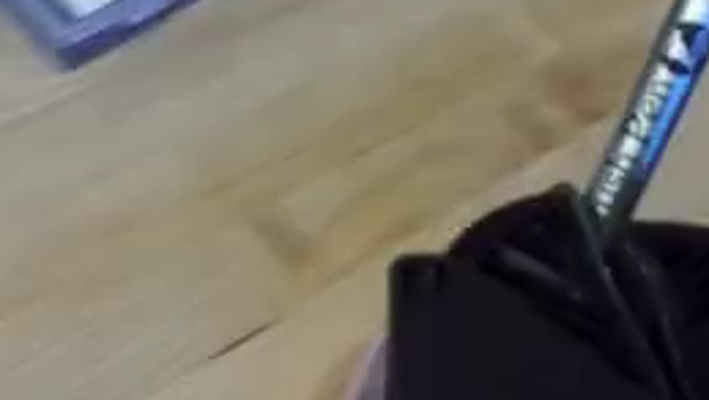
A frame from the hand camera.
Does the surface at <291, 357> fall at a range of less than 240 mm from the camera? Return a boolean.

false

In three-dimensional space, how far apart are the surface at <310, 289> and the surface at <277, 12>?

148 mm

Less than 1000 mm between the lens and the surface at <138, 31>? Return a boolean.

true

So how far away from us is the surface at <335, 234> in this picture?

448 mm

